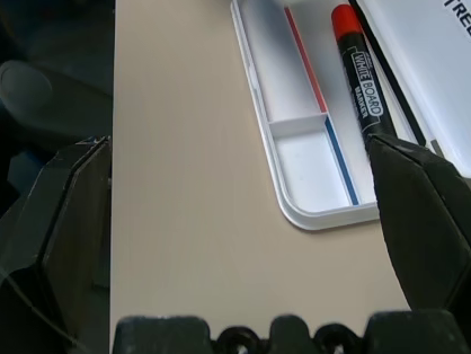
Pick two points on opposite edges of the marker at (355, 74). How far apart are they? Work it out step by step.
Real size ≈ 1.6 cm
Endpoints: (346, 77), (373, 69)
Size in the image = √((373 − 346)² + (77 − 69)²) = 28 px
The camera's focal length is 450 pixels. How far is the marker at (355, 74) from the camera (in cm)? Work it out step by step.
Distance = focal length × real size / size in the image = 450 × 1.6 / 28 = 25.7 cm
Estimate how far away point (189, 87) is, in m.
0.30
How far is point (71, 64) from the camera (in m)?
1.42
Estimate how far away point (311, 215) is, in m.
0.22
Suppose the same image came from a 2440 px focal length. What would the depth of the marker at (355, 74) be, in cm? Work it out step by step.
Distance = focal length × real size / size in the image = 2440 × 1.6 / 28 = 139.4 cm
